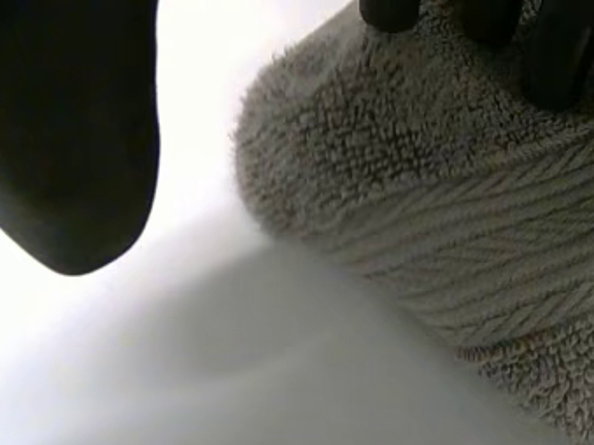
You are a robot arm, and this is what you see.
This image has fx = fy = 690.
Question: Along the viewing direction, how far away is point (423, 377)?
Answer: 9.3 in.

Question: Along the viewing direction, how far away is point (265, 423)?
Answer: 9.0 in.

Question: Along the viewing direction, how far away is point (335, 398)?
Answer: 9.2 in.

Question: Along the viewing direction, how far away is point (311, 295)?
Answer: 9.8 in.

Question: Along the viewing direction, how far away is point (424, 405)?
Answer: 9.1 in.

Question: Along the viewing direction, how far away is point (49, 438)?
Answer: 8.9 in.

